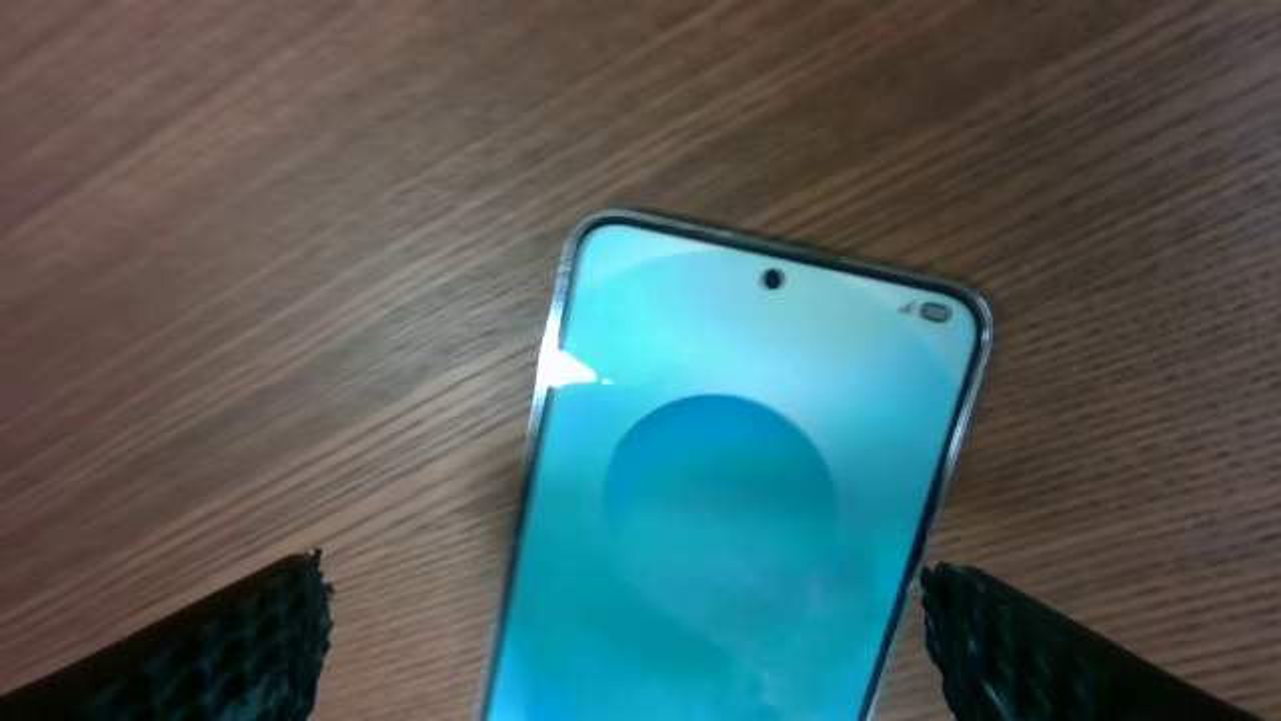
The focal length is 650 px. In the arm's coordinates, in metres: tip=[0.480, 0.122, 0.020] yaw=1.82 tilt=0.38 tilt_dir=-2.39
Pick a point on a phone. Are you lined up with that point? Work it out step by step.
Phone: at (763, 367)
Going straight down, the gripper lands at: (662, 532)
Offset right in the picture ≈ 0.017 m
Offset up in the picture ≈ 0.031 m
Picture right, in the arm's axes = (cos(yaw), sin(yaw)) = (cos(1.82), sin(1.82)) = (-0.247, 0.969)
Picture up, in the arm's axes = (-sin(yaw), cos(yaw)) = (-0.969, -0.247)
Move = offset right × picture right + offset up × picture up = 0.017 × (-0.247, 0.969) + 0.031 × (-0.969, -0.247) = (-0.034, 0.009) m
Goal = tip + move = (0.480, 0.122) + (-0.034, 0.009) = (0.446, 0.131) m
Length of the move = √((-0.034)² + 0.009²) = 0.035 m
Lined up (within 0.02 m)? 0.035 ≥ 0.02, so no
